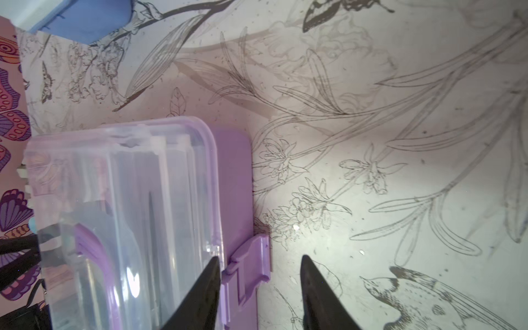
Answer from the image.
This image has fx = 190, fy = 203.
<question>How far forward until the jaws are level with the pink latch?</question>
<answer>Projected onto the approach axis, the distance from the fingertips to the pink latch comes to 1.9 inches.</answer>
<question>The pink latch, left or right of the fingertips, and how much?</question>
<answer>The arm's lateral step to align the jaws with the pink latch is 0.5 inches to the left.</answer>
